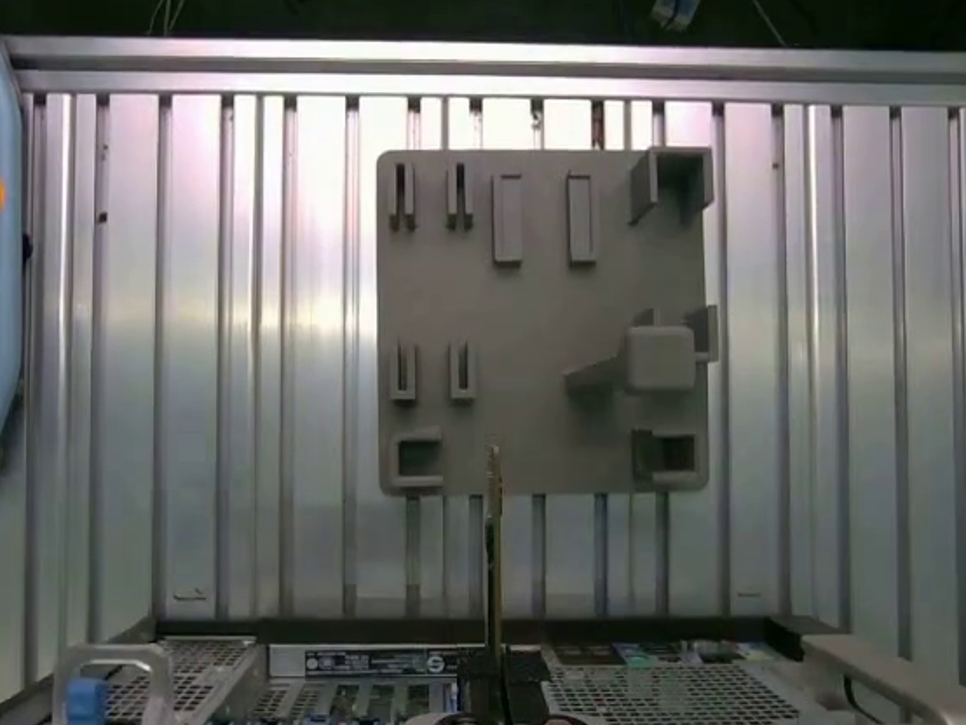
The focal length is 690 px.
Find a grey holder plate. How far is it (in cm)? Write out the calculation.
Pixel: (548, 326)
Opposite edges: (545, 151), (548, 491)
Apparent size = sqrt((548 - 545)^2 + (491 - 151)^2) = 340 px
Real size ≈ 21.5 cm
Depth = focal length * real size / apparent size = 690 * 21.5 / 340 = 43.6 cm
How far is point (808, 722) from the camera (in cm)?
28.8
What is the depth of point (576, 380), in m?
0.40
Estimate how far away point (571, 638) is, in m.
0.42
